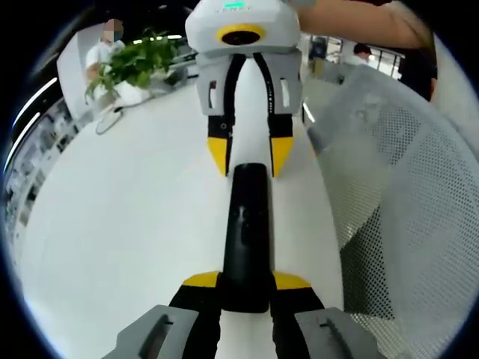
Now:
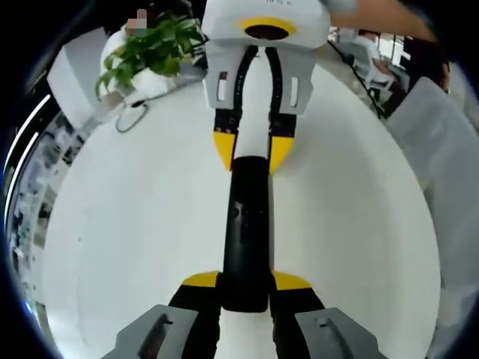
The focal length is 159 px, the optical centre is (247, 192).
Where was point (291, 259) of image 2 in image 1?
[136, 232]
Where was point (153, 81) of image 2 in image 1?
[131, 91]
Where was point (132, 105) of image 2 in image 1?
[114, 110]
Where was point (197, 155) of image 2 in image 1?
[126, 157]
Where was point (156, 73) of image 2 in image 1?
[131, 85]
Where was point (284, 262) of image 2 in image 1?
[131, 233]
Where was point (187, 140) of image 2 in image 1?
[126, 146]
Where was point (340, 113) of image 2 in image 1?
[251, 120]
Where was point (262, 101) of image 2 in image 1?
[189, 114]
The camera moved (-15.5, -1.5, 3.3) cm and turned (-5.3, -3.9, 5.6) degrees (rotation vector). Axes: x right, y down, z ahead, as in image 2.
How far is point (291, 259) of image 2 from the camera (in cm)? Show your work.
In image 1: (136, 232)
Lens distortion: too large to triangulate
Estimated depth ≈ 12.9 cm
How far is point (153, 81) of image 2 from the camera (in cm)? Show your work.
In image 1: (131, 91)
Lens distortion: too large to triangulate
Estimated depth ≈ 36.6 cm
